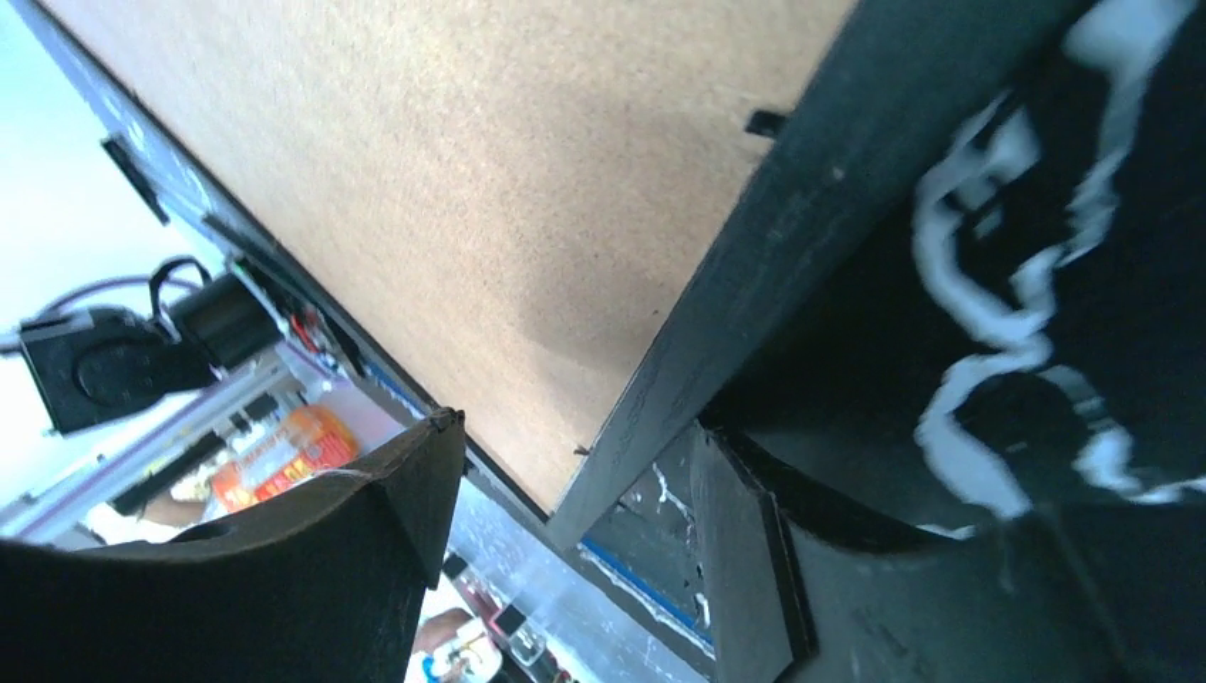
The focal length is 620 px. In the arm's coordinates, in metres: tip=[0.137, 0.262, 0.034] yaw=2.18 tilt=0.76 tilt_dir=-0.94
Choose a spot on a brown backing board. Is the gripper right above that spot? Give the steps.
Brown backing board: at (491, 157)
Going straight down, the gripper lands at: (628, 371)
Gap right in the picture ≈ -0.039 m
Gap up in the picture ≈ 0.047 m
Picture right, in the arm's axes = (cos(yaw), sin(yaw)) = (cos(2.18), sin(2.18)) = (-0.572, 0.820)
Picture up, in the arm's axes = (-sin(yaw), cos(yaw)) = (-0.820, -0.572)
Move = gap right × picture right + gap up × picture up = -0.039 × (-0.572, 0.820) + 0.047 × (-0.820, -0.572) = (-0.016, -0.059) m
Goal = tip + move = (0.137, 0.262) + (-0.016, -0.059) = (0.121, 0.203) m
Length of the move = √((-0.016)² + (-0.059)²) = 0.061 m
Lined up (within 0.02 m)? 0.061 ≥ 0.02, so no
